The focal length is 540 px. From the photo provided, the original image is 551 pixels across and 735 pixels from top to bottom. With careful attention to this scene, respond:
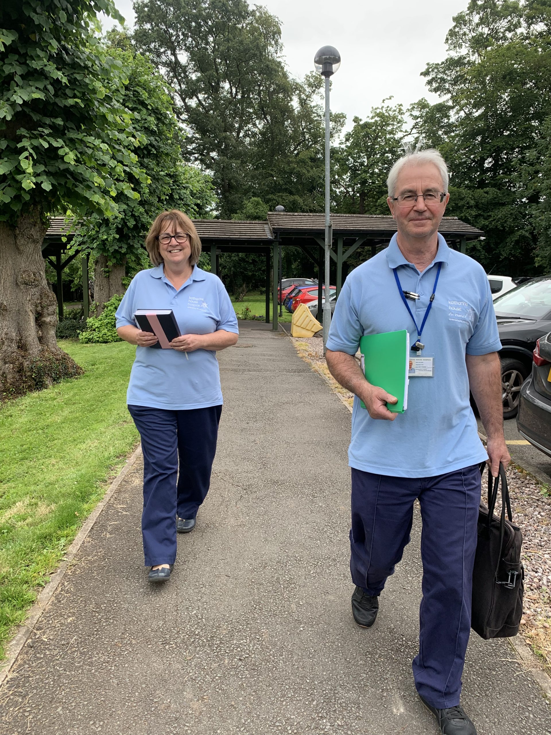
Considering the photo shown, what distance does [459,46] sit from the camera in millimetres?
40000

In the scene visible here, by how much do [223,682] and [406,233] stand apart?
2115 millimetres

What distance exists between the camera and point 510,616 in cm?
222

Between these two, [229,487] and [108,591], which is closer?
[108,591]

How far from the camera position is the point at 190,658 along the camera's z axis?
8.25 ft

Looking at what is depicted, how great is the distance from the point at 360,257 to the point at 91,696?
38.2 m

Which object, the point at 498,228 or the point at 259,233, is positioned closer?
the point at 259,233

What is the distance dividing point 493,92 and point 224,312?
3527cm

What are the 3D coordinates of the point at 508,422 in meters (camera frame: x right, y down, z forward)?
(3.11, 0.74, 7.13)

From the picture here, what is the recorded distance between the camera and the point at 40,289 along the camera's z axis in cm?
898

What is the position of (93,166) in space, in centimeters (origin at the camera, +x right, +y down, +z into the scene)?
(-283, -312, 831)

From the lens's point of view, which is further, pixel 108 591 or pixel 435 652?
pixel 108 591

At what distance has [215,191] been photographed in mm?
42438

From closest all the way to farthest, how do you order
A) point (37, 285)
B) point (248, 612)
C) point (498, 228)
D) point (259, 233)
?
point (248, 612) < point (37, 285) < point (259, 233) < point (498, 228)

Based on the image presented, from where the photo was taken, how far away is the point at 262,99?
44.7 m

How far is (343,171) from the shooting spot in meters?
43.7

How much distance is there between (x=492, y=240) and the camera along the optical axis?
106 ft

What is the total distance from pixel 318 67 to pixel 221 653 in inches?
417

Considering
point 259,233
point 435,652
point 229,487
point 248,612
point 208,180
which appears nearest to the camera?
point 435,652

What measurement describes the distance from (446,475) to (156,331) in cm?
180

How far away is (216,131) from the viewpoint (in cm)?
4244

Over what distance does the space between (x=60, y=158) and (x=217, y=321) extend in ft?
18.5

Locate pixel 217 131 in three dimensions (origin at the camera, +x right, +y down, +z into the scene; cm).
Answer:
(-458, -1871, 4241)
